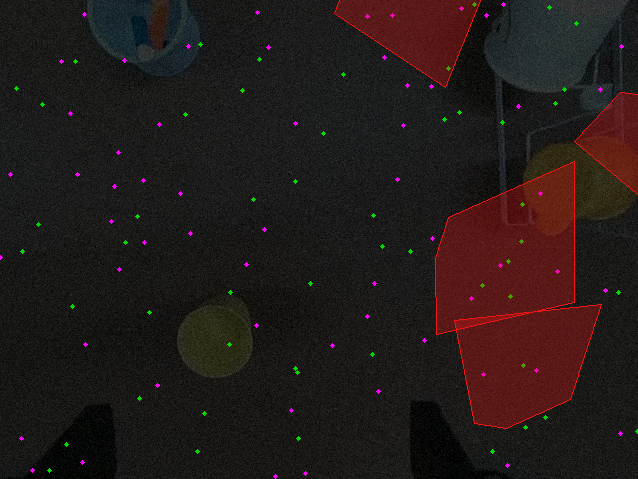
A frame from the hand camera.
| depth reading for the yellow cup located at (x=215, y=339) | 566 mm |
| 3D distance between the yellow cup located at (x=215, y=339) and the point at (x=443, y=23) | 424 mm |
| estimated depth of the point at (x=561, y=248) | 589 mm |
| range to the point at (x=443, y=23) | 542 mm |
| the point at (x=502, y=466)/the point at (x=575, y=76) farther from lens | the point at (x=502, y=466) |
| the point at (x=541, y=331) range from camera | 605 mm |
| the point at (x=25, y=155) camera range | 546 mm |
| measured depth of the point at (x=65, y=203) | 557 mm |
